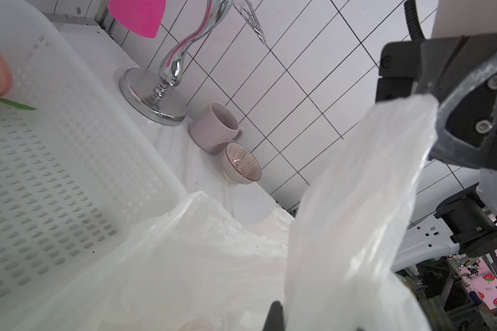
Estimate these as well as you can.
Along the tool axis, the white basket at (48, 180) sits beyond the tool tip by 20.9 cm.
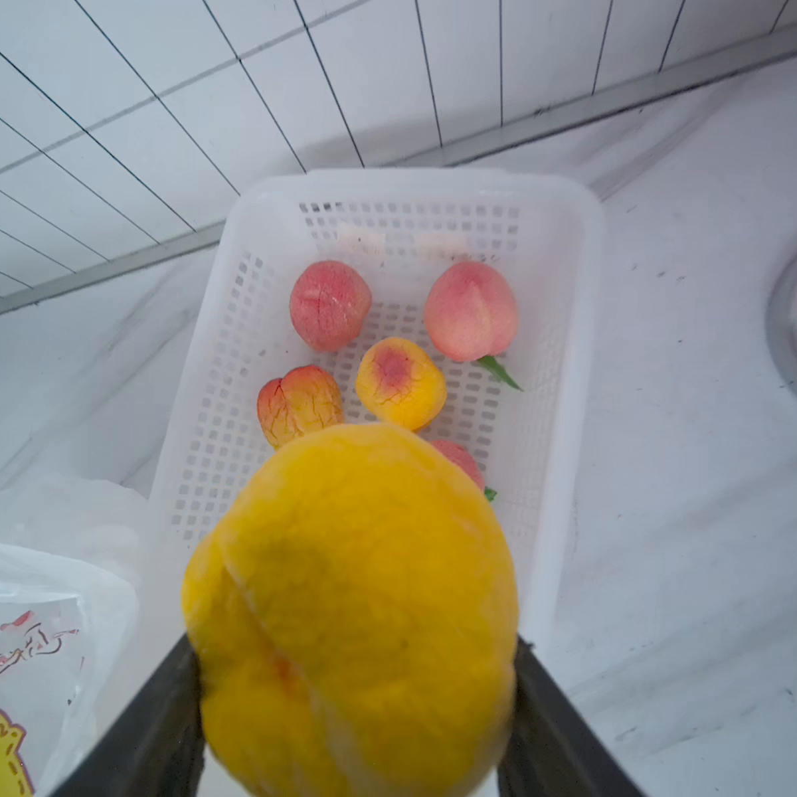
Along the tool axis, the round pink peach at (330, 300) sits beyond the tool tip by 29.4 cm.
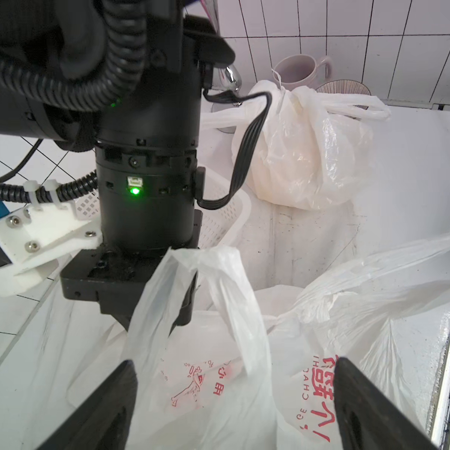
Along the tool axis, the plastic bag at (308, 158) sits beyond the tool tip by 30.6 cm.
